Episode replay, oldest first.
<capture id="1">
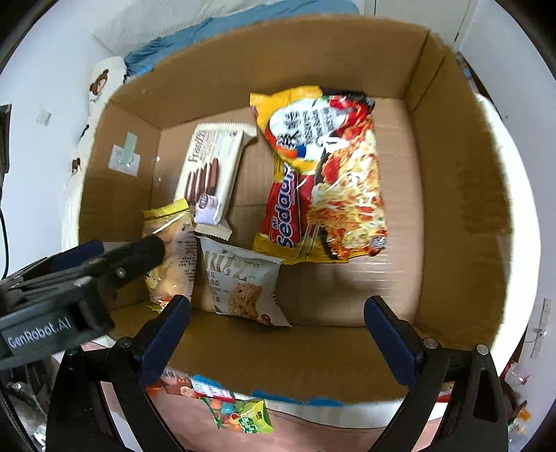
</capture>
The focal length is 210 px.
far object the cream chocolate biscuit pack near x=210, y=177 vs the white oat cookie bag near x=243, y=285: the cream chocolate biscuit pack
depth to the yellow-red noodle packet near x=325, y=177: 0.140 metres
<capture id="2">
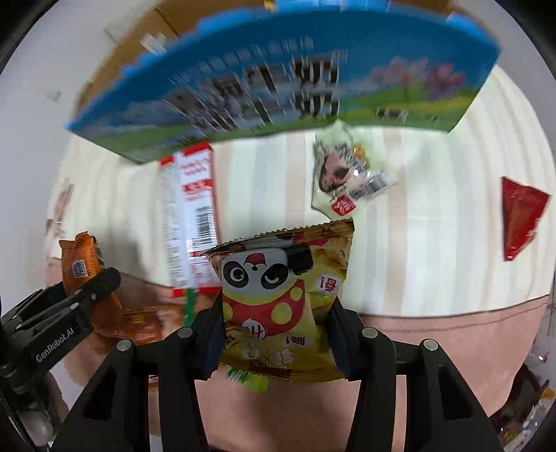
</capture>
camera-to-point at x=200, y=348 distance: 0.069 metres
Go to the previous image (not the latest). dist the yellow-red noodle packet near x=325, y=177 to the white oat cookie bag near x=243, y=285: 0.093 metres
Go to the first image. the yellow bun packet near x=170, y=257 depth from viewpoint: 0.169 metres
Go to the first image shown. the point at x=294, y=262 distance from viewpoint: 0.156 metres
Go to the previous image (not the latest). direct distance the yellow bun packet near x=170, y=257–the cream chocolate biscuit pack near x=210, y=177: 0.077 metres
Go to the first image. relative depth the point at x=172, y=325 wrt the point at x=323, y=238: -0.067 metres
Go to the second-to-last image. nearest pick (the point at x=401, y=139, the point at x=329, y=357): the point at x=329, y=357
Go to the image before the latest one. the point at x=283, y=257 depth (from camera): 0.157 metres
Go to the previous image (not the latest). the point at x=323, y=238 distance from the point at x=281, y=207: 0.036 metres
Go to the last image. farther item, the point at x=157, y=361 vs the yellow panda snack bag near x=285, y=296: the yellow panda snack bag near x=285, y=296
